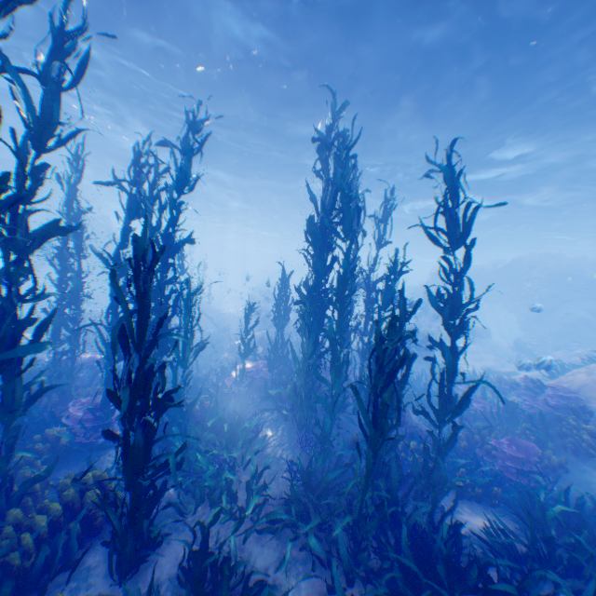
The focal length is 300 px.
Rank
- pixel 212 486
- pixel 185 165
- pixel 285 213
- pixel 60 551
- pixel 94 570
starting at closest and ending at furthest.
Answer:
pixel 60 551 < pixel 94 570 < pixel 212 486 < pixel 185 165 < pixel 285 213

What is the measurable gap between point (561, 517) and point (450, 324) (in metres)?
3.90

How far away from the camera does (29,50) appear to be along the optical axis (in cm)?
1188

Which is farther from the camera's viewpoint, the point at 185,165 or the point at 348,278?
the point at 185,165

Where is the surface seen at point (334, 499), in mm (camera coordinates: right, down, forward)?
(608, 3333, 4926)

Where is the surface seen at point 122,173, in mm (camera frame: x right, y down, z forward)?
(-15150, -10730, 25719)

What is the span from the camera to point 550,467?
7.82 m

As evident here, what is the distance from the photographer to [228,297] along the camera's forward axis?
49219 millimetres

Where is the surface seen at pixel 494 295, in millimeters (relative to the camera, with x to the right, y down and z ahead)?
(20355, -241, 30797)

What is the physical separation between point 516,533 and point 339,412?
420cm

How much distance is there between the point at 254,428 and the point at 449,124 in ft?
50.4

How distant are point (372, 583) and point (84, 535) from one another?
444 centimetres

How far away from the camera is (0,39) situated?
3.10 metres

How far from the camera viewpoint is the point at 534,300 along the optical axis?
26172 millimetres

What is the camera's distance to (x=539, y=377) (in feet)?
48.2

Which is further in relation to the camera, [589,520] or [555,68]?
[555,68]

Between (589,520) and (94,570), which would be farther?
(589,520)

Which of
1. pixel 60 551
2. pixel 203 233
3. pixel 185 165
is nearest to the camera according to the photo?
pixel 60 551

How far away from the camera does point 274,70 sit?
37.9 ft

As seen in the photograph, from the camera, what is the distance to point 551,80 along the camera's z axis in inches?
419

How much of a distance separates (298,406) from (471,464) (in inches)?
206

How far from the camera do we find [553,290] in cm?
2520

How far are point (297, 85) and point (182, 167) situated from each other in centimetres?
791
